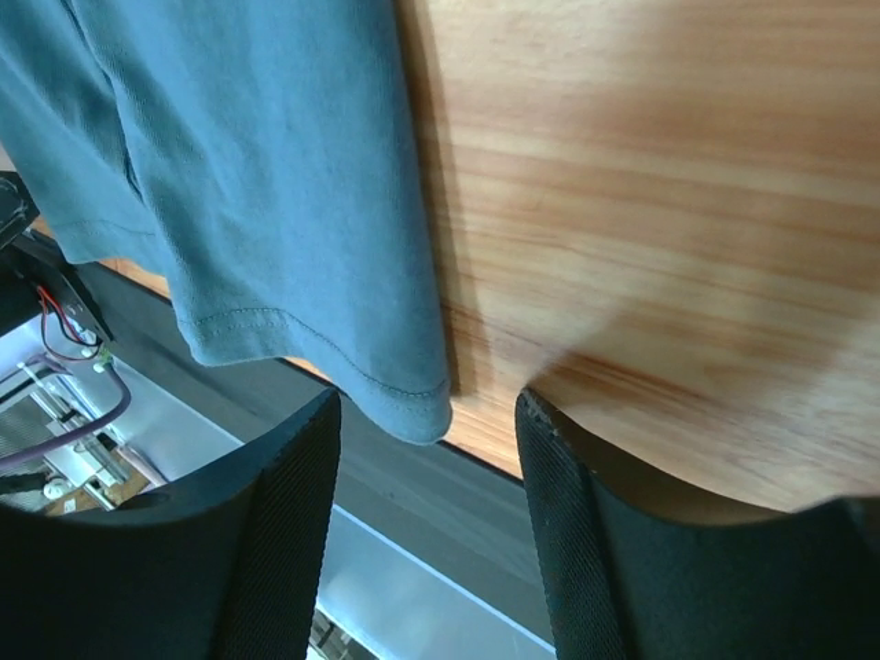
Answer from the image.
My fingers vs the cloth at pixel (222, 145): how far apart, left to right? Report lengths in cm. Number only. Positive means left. +5.5
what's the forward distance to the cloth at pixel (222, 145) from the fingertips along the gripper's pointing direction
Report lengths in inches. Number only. 1.8
